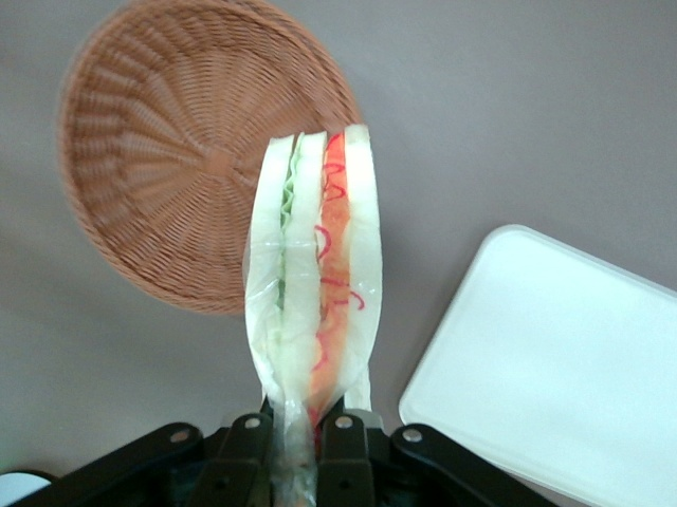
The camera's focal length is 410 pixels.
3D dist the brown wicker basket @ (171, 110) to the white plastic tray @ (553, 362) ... 49.0 centimeters
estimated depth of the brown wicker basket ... 41.0 centimeters
